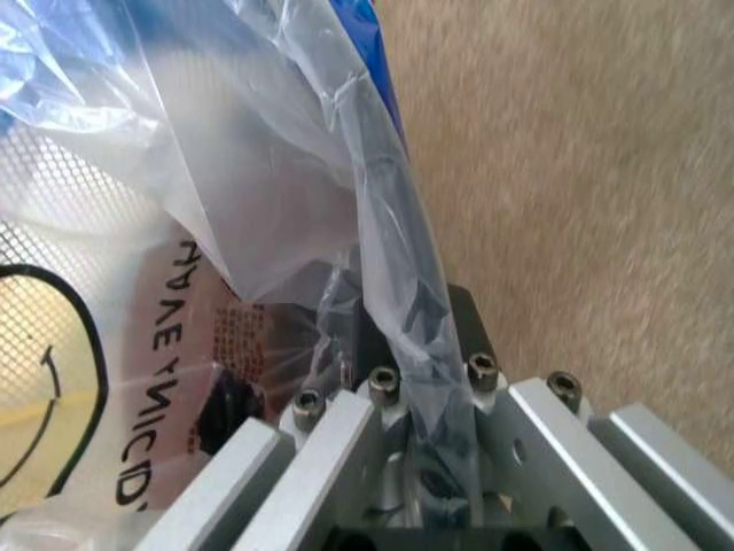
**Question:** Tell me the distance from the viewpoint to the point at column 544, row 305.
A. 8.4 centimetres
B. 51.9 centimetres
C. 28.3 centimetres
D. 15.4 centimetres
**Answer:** C.

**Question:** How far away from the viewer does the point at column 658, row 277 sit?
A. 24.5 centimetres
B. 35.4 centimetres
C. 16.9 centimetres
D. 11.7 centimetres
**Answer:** A.

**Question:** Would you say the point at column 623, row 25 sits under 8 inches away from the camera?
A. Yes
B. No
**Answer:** B.

